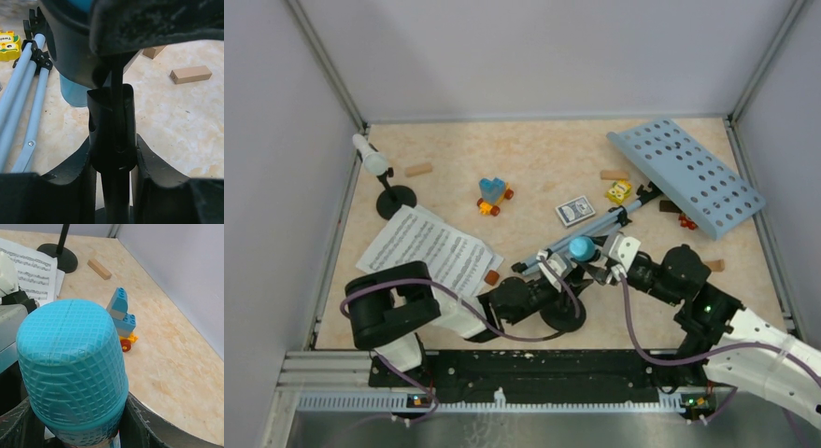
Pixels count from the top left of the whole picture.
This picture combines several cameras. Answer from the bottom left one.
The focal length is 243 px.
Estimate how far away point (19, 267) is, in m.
0.545
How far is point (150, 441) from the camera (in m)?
0.076
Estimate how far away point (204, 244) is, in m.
0.644
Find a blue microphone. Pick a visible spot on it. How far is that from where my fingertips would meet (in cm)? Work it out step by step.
Where the fingertips would meet: pixel (83, 393), depth ≈ 14.9 cm
Blue microphone: pixel (73, 369), depth ≈ 8.1 cm
Forward = object depth - fingertip depth = 8.1 - 14.9 = -6.8 cm
Right of the fingertips ≈ -0.1 cm
Down from the fingertips ≈ -1.7 cm
Straight-line distance = √(forward² + right² + down²) = √((-6.8)² + (-0.1)² + (-1.7)²) = 7.0 cm
